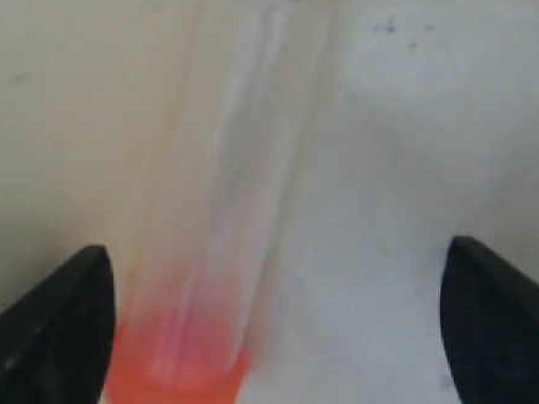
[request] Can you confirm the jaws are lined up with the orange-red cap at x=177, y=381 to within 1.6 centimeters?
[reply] No
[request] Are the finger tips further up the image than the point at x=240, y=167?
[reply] No
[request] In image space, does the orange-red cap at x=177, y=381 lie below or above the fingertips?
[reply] Below
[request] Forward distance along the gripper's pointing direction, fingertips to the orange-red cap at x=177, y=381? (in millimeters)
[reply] Roughly 5 millimeters
